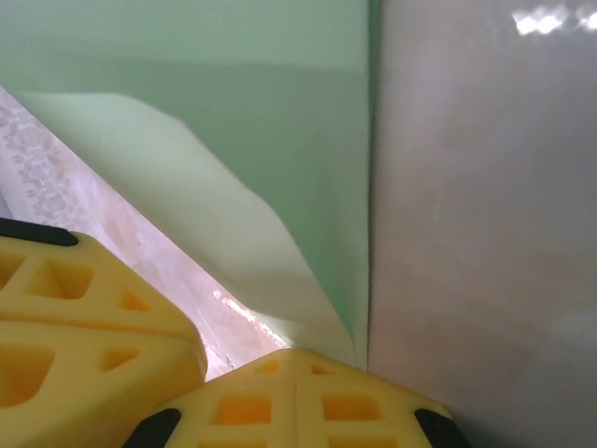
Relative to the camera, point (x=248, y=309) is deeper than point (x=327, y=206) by 0.034 m.
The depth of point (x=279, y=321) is 0.090 m.
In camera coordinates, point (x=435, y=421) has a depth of 0.059 m.
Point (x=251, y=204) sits 0.079 m from the camera.
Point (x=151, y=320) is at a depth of 0.067 m.
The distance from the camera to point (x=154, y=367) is 0.060 m.
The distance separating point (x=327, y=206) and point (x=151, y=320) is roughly 0.038 m.
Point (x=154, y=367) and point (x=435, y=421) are 0.046 m apart.
